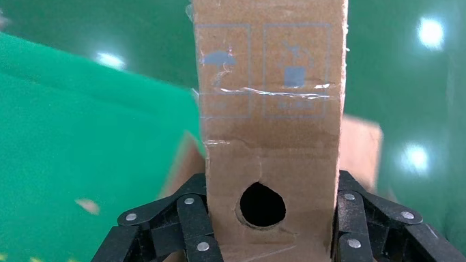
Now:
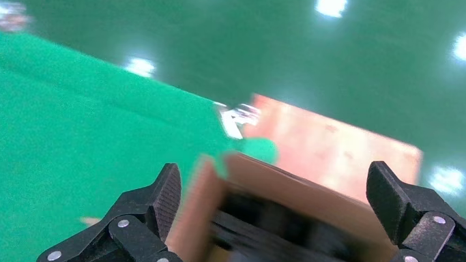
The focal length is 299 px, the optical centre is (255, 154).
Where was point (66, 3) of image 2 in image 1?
[42, 3]
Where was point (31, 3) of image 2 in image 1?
[6, 4]
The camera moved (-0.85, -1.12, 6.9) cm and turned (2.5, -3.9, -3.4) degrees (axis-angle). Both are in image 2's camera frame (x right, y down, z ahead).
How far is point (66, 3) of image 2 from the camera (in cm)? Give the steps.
Match in image 1: (42, 3)
Lens distortion: small
Without the rotation = (42, 3) rotated by (-2.5, 3.9, 3.4) degrees = (83, 14)
Parallax in x = 83 - 66 = 17 px
Pixels from centre = 83 - 255 = -172 px
Depth = (focal length * move right - pixels from centre * move ahead) / parallax = (299 * (-0.85) - (-172) * 6.9) / 17 = (-254.15 - (-1186.8)) / 17 = 932.65 / 17 = 54.9 cm
